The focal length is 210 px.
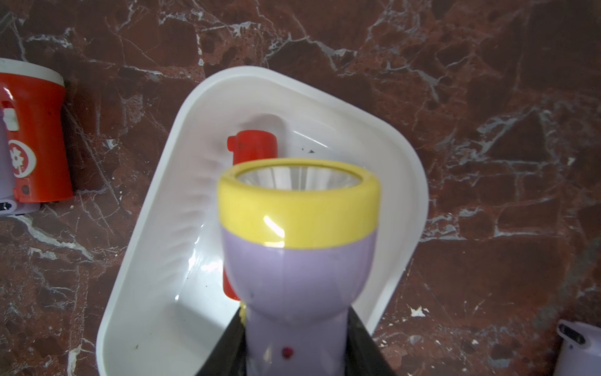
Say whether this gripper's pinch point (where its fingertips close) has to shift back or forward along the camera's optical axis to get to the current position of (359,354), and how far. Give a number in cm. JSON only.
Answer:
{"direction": "back", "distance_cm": 2.9}

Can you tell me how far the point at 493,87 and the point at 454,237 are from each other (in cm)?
11.9

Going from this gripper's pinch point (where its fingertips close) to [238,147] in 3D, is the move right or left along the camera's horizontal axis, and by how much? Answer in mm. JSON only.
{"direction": "left", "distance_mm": 43}

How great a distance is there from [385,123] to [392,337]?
0.178 meters

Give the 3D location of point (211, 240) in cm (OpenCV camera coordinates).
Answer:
(-8.0, 4.7, 20.6)

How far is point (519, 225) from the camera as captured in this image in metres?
0.175

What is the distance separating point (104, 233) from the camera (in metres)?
0.221

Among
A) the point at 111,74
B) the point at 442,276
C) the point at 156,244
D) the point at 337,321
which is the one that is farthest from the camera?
the point at 111,74

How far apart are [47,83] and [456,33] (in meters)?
0.360

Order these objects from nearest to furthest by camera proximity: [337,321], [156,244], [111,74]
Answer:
[337,321]
[156,244]
[111,74]

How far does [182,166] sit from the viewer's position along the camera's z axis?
0.151 m

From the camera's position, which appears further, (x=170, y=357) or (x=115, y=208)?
(x=115, y=208)

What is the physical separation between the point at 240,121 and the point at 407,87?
0.145 metres

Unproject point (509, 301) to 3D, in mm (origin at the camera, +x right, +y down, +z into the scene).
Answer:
(183, 88, 178)

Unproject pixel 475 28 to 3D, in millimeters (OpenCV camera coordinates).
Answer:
(148, -122, 172)

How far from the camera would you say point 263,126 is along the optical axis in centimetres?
19.0

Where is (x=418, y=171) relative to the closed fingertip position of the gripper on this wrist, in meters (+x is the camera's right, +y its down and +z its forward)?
(0.071, -0.060, 0.025)

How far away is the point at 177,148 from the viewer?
0.140 meters

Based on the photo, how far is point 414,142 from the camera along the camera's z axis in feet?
0.595

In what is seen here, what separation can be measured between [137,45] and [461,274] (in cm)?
35.9

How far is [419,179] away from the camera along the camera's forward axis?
0.121 meters

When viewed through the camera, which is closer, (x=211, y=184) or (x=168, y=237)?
(x=168, y=237)

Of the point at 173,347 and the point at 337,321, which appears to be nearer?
the point at 337,321

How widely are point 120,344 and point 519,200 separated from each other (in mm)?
333

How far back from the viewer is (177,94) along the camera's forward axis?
0.671 feet

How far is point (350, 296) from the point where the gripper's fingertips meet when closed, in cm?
4.7

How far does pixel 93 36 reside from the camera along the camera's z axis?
0.695 feet
